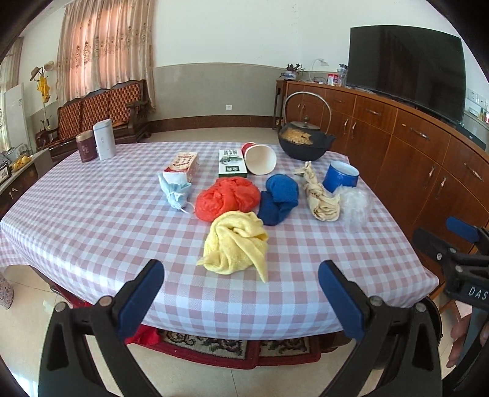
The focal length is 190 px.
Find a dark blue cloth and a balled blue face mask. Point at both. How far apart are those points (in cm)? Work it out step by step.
Dark blue cloth: at (281, 197), depth: about 28.1 cm
Balled blue face mask: at (177, 193), depth: about 28.6 cm
Offset across the image: about 16.3 cm
Depth offset = 28.6 - 28.1 = 0.5 cm
Distance = sqrt(offset across the image^2 + depth offset^2) = sqrt(16.3^2 + 0.5^2) = 16.3 cm
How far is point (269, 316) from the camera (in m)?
0.178
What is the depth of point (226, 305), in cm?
18.1
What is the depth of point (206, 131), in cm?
237.3
